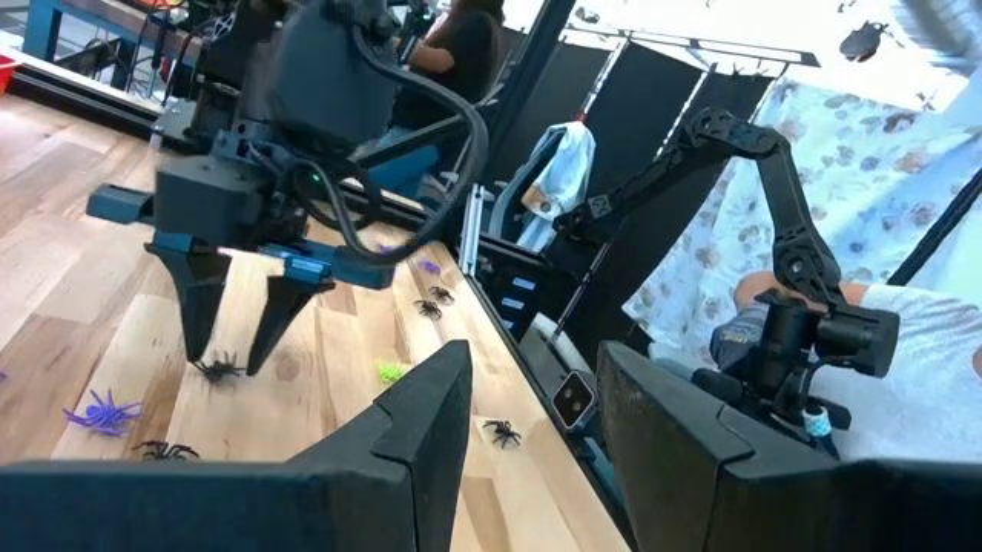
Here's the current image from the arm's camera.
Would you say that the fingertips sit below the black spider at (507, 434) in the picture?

No

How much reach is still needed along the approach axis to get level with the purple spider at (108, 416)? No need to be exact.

13 centimetres

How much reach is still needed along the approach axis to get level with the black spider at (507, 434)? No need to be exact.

26 centimetres

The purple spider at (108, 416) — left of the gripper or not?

Yes

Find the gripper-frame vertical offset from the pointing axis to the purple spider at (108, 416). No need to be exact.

11 centimetres down

